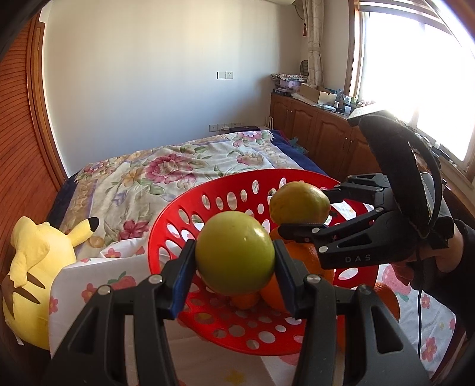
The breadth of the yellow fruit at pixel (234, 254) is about 4.5 cm.
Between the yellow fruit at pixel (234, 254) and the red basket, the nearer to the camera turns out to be the yellow fruit.
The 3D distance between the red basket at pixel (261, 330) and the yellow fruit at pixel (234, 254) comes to 11.0 cm.
